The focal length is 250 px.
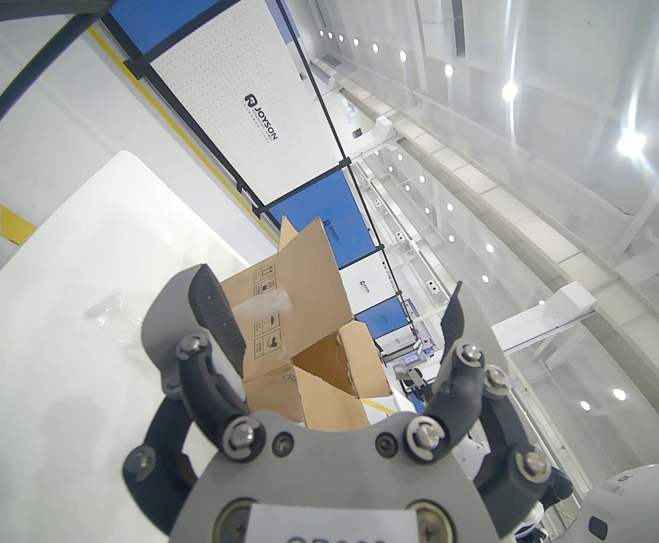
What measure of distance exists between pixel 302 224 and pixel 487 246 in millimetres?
5179

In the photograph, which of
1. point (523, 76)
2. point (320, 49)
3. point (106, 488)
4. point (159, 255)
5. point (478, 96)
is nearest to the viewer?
point (106, 488)

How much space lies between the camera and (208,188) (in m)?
2.012

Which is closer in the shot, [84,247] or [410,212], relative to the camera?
[84,247]

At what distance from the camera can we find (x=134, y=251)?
0.378 m

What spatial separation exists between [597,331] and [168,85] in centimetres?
717.5

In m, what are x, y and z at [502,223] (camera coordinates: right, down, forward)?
(3.875, -1.120, 5.602)

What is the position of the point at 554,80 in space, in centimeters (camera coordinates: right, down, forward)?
(353.2, -308.7, 356.1)

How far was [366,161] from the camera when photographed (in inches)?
321.88

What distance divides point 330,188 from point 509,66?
4377 millimetres

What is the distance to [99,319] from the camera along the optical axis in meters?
0.287

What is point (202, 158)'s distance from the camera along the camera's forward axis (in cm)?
211.4

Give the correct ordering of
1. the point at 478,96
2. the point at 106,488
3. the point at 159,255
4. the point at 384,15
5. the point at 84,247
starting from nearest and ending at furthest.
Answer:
the point at 106,488 → the point at 84,247 → the point at 159,255 → the point at 478,96 → the point at 384,15

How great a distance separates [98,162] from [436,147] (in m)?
7.281

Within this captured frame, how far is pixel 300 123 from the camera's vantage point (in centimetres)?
222.1

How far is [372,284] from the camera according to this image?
4.206 meters

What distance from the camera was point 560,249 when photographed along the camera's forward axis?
4.614 m

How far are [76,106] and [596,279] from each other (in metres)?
6.914

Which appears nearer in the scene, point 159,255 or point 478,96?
point 159,255

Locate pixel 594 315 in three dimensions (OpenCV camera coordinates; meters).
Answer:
(4.864, 0.830, 4.272)

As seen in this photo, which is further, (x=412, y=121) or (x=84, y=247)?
(x=412, y=121)

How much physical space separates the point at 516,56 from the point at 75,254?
6.217 m

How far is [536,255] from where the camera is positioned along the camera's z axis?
5.067 metres
